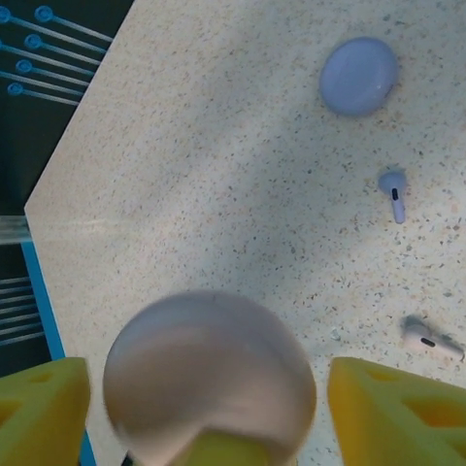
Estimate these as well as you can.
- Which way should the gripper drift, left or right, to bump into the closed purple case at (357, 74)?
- Right.
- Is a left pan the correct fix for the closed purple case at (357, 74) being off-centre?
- No.
